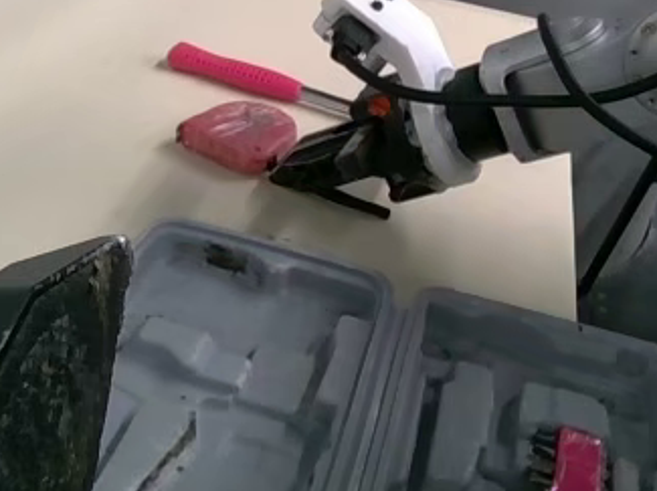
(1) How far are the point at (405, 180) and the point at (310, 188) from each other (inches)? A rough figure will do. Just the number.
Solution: 2
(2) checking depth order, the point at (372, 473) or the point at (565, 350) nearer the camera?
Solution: point at (372, 473)
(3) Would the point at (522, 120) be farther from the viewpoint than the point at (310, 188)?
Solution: No.
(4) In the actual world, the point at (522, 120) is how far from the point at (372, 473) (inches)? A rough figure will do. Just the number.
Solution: 7
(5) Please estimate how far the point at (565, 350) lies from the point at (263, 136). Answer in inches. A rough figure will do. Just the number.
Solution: 8
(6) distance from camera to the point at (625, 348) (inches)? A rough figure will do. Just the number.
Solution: 13
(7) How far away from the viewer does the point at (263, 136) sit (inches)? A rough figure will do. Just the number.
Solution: 18
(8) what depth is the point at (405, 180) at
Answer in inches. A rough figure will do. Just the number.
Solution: 16
